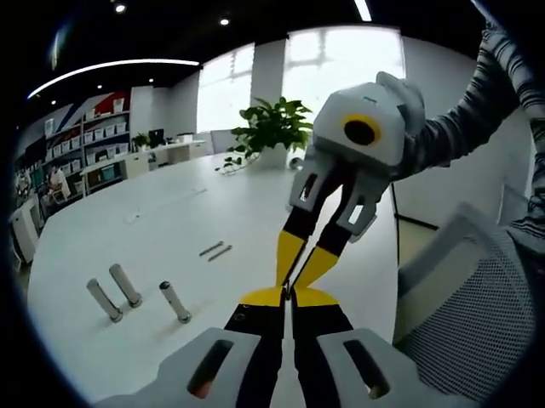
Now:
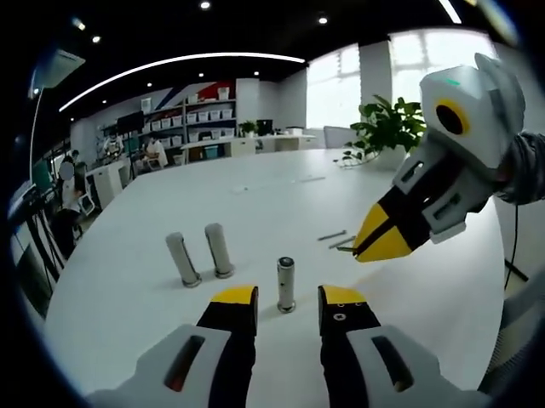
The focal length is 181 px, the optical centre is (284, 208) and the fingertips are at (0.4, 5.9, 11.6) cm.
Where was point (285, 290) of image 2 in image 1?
[174, 306]
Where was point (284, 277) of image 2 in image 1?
[169, 296]
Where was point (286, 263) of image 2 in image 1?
[165, 285]
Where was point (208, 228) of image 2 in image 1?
[111, 269]
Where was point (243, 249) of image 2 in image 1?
[143, 277]
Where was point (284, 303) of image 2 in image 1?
[181, 315]
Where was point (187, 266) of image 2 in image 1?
[108, 304]
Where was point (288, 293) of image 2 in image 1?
[178, 308]
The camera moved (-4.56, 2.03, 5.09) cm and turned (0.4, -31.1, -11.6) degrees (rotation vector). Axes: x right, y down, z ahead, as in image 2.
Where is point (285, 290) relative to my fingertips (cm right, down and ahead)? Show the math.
Match in image 1: (174, 306)
Lens distortion: too large to triangulate
Depth ≈ 14.2 cm
Right of the camera ≈ 0.1 cm
Down from the camera ≈ 7.0 cm
From the fingertips = (right, down, depth) - fingertips = (0.1, 7.0, 14.2) - (0.4, 5.9, 11.6) = (-0.3, 1.1, 2.6) cm
If I closed now, would that point be between the fingertips? no
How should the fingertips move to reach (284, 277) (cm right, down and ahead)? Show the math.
Match in image 1: (169, 296)
Lens distortion: too large to triangulate
Depth ≈ 13.5 cm
Right of the camera ≈ 0.0 cm
Down from the camera ≈ 5.5 cm
From the fingertips = (right, down, depth) - fingertips = (0.0, 5.5, 13.5) - (0.4, 5.9, 11.6) = (-0.4, -0.4, 1.9) cm
If I closed now, would that point be between the fingertips? no
